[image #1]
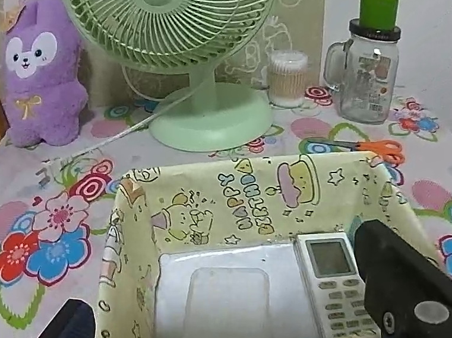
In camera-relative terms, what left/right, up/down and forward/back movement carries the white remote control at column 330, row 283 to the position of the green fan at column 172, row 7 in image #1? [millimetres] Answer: left 127 mm, up 237 mm, forward 34 mm
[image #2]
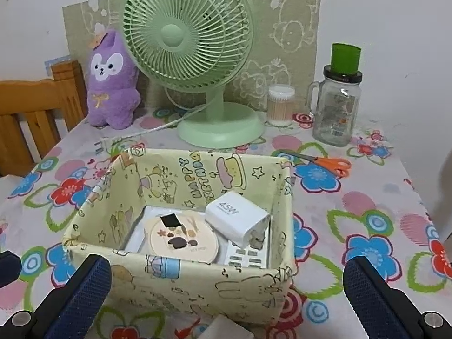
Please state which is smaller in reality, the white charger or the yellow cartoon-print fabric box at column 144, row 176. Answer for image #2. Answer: the white charger
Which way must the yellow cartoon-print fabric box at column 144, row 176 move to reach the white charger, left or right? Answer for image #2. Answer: right
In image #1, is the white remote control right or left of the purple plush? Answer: right
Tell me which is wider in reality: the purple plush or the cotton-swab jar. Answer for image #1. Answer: the purple plush
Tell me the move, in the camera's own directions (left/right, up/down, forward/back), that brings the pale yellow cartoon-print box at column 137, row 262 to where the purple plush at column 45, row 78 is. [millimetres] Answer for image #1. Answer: left 190 mm, up 208 mm, forward 186 mm
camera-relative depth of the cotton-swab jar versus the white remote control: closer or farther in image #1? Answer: farther
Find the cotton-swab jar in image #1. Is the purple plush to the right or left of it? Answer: left
